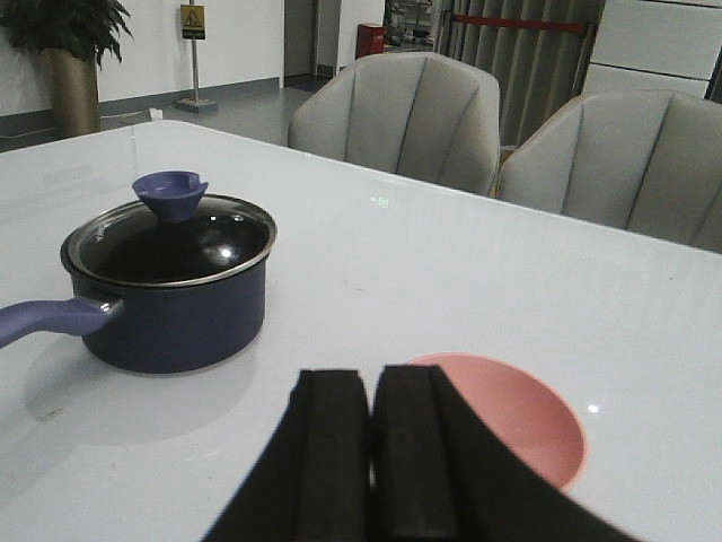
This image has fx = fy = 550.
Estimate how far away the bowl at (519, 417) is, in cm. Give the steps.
True size ≈ 11.5 cm
Opposite edges: (455, 353), (584, 465)
Size in pixels = √((584 − 455)² + (465 − 353)²) = 171 px
Depth = focal length × true size ÷ size in pixels = 550 × 11.5 ÷ 171 = 37.0 cm
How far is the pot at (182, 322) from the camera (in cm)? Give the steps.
True size ≈ 16.5 cm
Opposite edges: (122, 369), (157, 172)
Size in pixels = √((157 − 122)² + (369 − 172)²) = 200 px
Depth = focal length × true size ÷ size in pixels = 550 × 16.5 ÷ 200 = 45.4 cm
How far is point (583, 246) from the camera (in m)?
0.765
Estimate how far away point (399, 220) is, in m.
0.800
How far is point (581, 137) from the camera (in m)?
1.085
